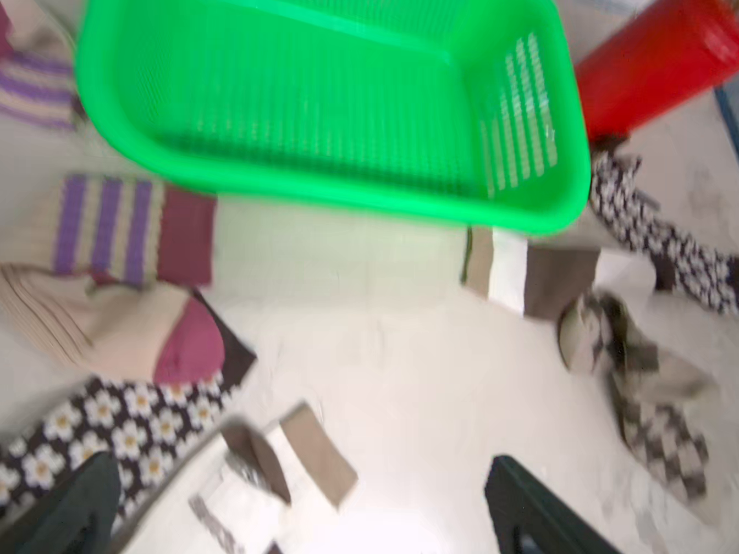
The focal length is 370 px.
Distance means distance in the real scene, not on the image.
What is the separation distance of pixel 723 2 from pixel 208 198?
46.8cm

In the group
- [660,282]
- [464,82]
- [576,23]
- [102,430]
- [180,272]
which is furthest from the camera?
[576,23]

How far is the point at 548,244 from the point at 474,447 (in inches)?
8.49

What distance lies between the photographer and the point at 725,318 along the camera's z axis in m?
0.52

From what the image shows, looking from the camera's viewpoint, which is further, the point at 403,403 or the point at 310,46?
the point at 310,46

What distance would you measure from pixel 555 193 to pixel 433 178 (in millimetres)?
105

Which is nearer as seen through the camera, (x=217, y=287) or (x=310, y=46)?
(x=217, y=287)

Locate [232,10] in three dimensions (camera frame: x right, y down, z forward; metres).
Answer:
(-0.128, -0.234, 0.321)

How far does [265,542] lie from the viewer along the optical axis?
0.25 metres

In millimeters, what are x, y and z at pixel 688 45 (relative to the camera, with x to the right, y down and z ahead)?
(290, -202, 387)

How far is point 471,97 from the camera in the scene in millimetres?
417

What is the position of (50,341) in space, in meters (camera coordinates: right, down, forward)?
(-0.209, 0.040, 0.213)

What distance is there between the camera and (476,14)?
39.0 centimetres

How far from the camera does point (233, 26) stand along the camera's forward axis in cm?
31.9

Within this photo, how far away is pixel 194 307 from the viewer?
0.24 metres

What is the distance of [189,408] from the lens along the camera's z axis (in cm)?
23.7

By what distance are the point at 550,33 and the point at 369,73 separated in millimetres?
162

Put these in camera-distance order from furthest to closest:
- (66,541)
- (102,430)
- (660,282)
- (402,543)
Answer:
(660,282)
(402,543)
(102,430)
(66,541)

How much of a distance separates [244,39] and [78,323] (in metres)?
0.27

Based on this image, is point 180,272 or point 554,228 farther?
point 554,228

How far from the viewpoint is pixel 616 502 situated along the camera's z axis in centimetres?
37.9

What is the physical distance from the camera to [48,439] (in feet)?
0.64

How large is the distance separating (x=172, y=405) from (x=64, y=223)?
0.14 metres
